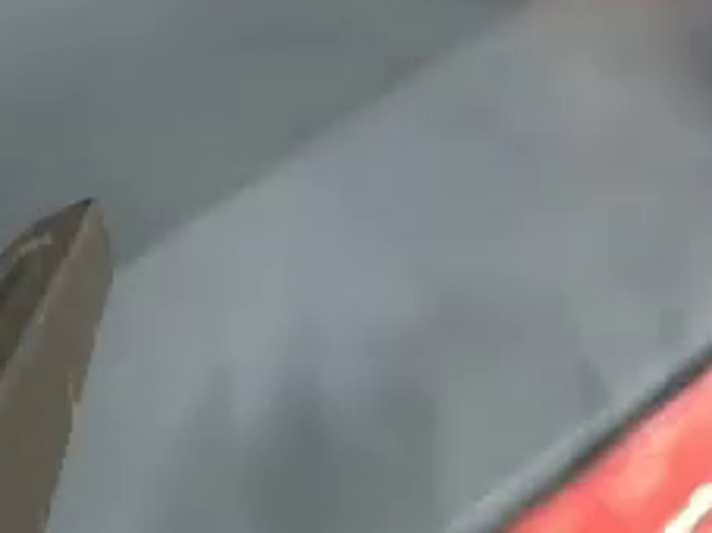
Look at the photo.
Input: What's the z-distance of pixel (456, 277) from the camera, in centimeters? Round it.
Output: It's 32 cm away.
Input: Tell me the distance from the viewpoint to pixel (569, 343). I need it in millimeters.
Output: 303 mm or so.
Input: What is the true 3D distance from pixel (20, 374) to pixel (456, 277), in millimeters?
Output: Estimated: 230 mm.
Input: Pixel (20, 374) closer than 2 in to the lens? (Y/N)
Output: N.
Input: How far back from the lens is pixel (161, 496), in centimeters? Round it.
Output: Estimated at 30 cm.
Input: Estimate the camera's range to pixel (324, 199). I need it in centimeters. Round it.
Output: Maybe 35 cm.
